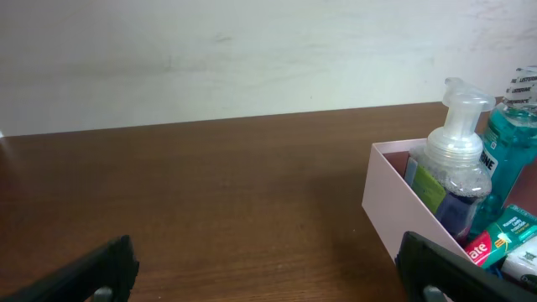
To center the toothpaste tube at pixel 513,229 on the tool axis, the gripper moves 9 inches right and 4 inches down.
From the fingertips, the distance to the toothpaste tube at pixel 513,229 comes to 11 inches.
